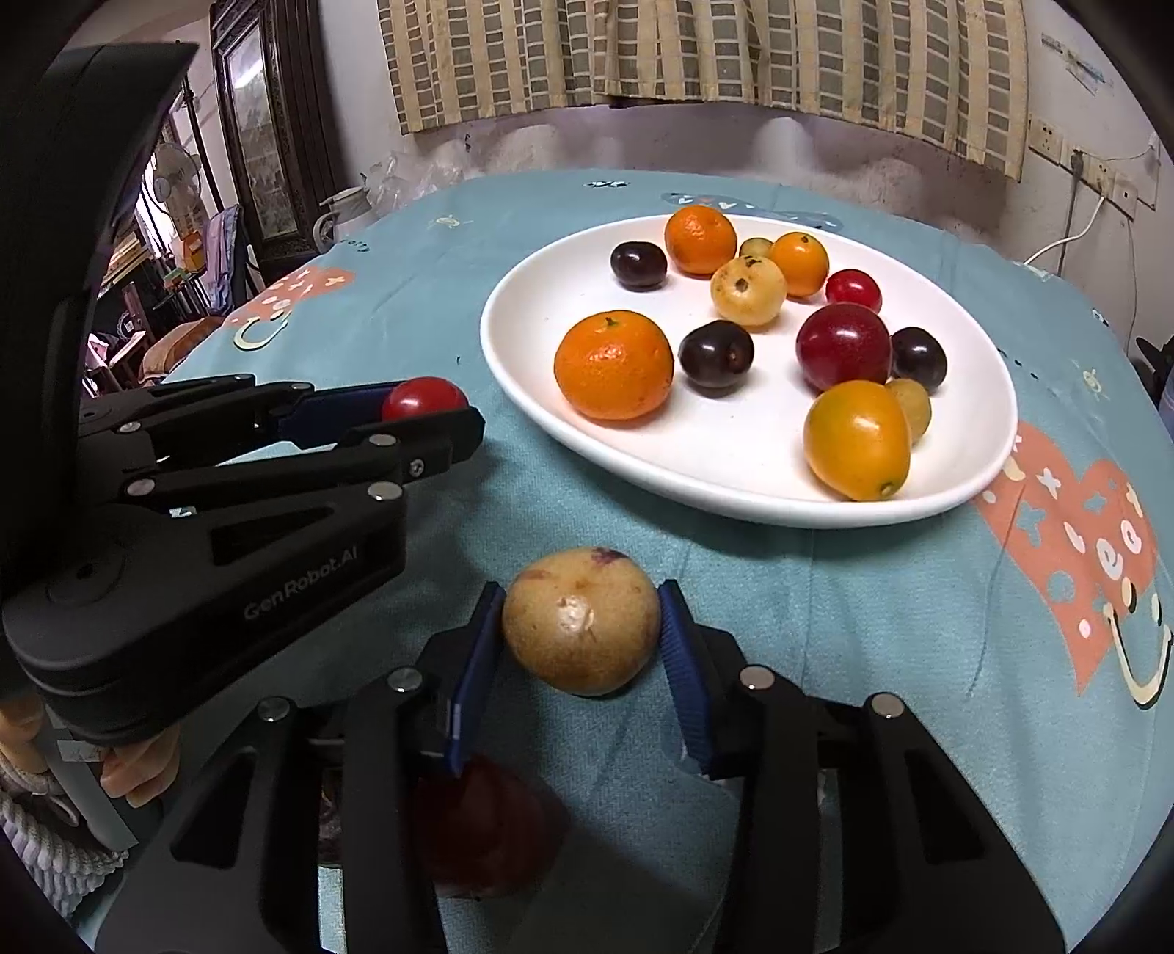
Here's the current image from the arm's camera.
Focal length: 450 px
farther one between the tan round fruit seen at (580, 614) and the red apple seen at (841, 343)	red apple
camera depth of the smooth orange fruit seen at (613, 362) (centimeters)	15.1
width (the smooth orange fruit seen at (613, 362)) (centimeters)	4.3
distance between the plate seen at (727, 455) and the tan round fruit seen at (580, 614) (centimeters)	8.7
